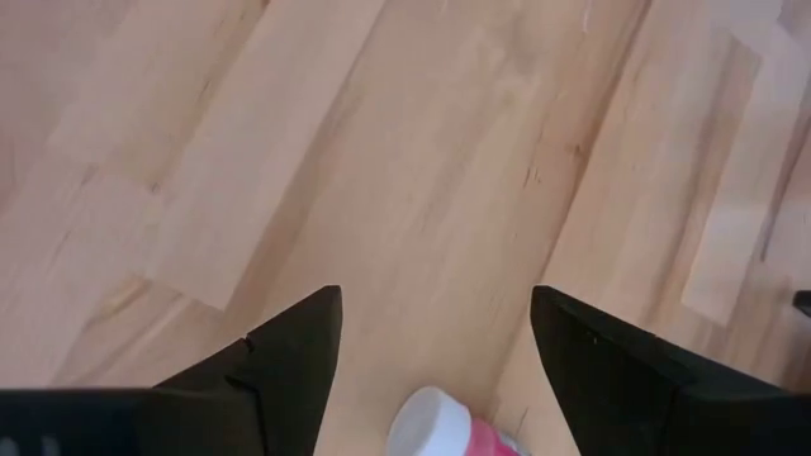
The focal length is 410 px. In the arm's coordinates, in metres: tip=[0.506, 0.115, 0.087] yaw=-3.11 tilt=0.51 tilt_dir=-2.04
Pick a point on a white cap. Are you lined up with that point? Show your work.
White cap: at (428, 432)
Going straight down, the gripper lands at: (376, 284)
Error right in the picture ≈ 0.016 m
Error up in the picture ≈ -0.059 m
Picture right, in the arm's axes = (cos(yaw), sin(yaw)) = (cos(-3.11), sin(-3.11)) = (-1.000, -0.032)
Picture up, in the arm's axes = (-sin(yaw), cos(yaw)) = (0.032, -1.000)
Move = error right · picture right + error up · picture up = 0.016 · (-1.000, -0.032) + (-0.059) · (0.032, -1.000) = (-0.018, 0.058) m
Target = tip + move = (0.506, 0.115) + (-0.018, 0.058) = (0.488, 0.173) m
Distance to move = √((-0.018)² + 0.058²) = 0.061 m
Lined up (within 0.02 m)? 0.061 ≥ 0.02, so no
